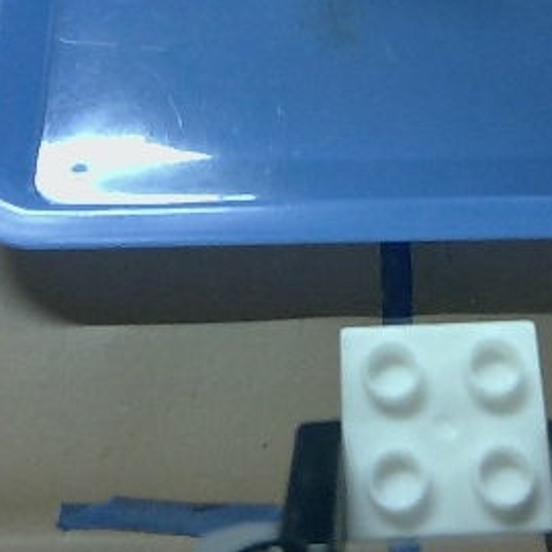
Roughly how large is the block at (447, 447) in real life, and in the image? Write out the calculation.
Actual size ≈ 3.1 cm
Endpoints: (442, 326), (451, 534)
Apparent size = √((451 - 442)² + (534 - 326)²) = 208 px
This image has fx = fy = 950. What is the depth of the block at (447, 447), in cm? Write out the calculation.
Depth = focal length × actual size / apparent size = 950 × 3.1 / 208 = 14.2 cm
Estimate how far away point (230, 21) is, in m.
0.362
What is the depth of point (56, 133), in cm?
33.7
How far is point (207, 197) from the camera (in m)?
0.329
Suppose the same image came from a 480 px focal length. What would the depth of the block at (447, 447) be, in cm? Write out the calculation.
Depth = focal length × actual size / apparent size = 480 × 3.1 / 208 = 7.2 cm
